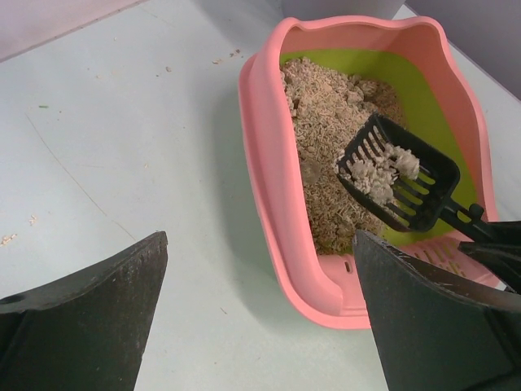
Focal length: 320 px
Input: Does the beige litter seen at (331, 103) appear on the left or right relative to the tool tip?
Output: right
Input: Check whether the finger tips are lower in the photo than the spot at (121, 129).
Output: yes
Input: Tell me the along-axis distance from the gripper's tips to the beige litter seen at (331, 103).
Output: around 30.4 centimetres
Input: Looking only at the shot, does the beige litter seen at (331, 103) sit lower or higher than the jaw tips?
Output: higher
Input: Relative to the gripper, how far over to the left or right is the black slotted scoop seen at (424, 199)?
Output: 17.1 centimetres to the right
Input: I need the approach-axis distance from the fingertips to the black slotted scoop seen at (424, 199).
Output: around 12.7 centimetres
